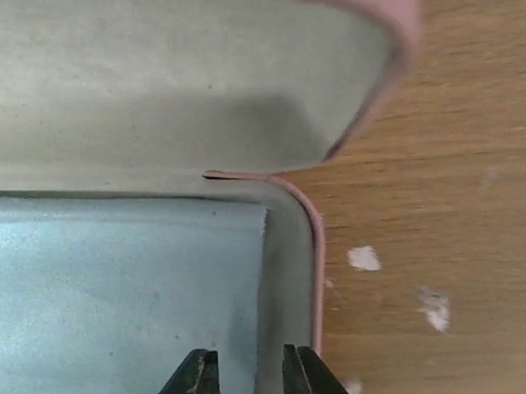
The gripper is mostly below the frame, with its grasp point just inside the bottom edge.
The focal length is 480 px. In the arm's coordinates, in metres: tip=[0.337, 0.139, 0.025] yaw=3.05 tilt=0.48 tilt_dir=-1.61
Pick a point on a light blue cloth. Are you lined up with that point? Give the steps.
Light blue cloth: at (27, 323)
Going straight down, the gripper lands at: (252, 360)
Error right in the image: about -0.051 m
Error up in the image: about 0.008 m
Image right, in the arm's axes = (cos(yaw), sin(yaw)) = (cos(3.05), sin(3.05)) = (-0.996, 0.091)
Image up, in the arm's axes = (-sin(yaw), cos(yaw)) = (-0.091, -0.996)
Move = error right * image right + error up * image up = -0.051 * (-0.996, 0.091) + 0.008 * (-0.091, -0.996) = (0.050, -0.013) m
New position = tip + move = (0.337, 0.139) + (0.050, -0.013) = (0.387, 0.126) m
Distance to move = sqrt(0.050^2 + (-0.013)^2) = 0.052 m
Lined up (within 0.02 m)? 0.052 >= 0.02, so no
